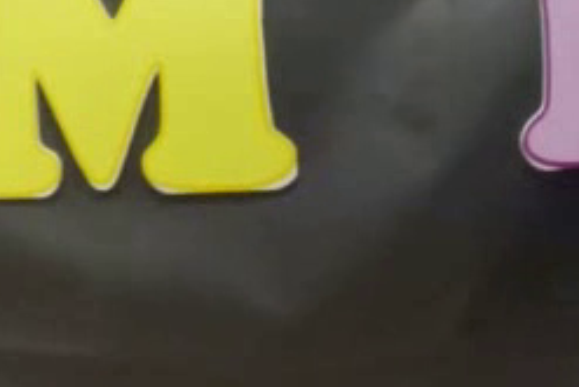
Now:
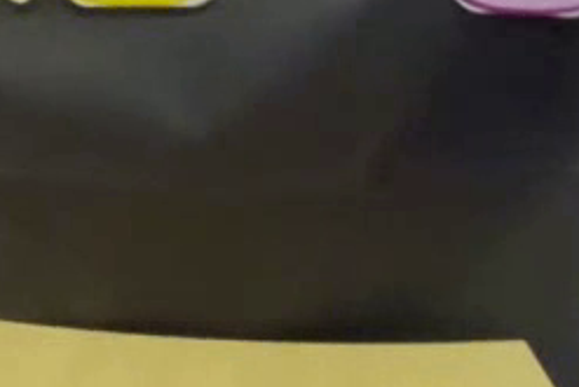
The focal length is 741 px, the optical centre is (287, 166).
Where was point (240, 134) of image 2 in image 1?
[328, 304]
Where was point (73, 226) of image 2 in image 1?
out of view
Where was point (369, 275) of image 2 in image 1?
out of view
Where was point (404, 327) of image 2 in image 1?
out of view
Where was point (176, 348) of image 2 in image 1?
out of view
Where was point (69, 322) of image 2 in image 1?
out of view
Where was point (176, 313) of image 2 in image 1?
out of view
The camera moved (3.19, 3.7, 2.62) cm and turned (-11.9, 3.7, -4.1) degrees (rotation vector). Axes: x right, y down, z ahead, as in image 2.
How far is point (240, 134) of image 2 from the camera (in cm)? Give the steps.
In image 1: (328, 304)
Lens distortion: too large to triangulate
Depth ≈ 70.5 cm
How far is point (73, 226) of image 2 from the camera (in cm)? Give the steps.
In image 1: out of view, so can't triangulate
Depth ≈ 75.7 cm
